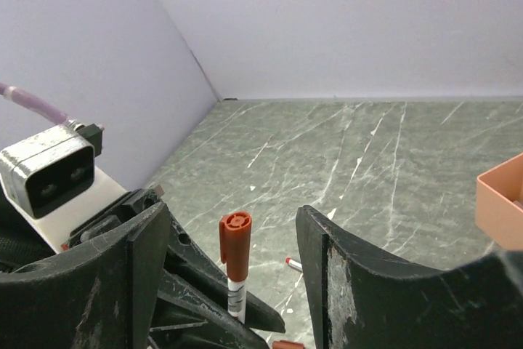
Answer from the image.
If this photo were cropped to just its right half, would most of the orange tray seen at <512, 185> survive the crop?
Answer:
yes
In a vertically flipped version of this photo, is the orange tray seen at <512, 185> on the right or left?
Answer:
right
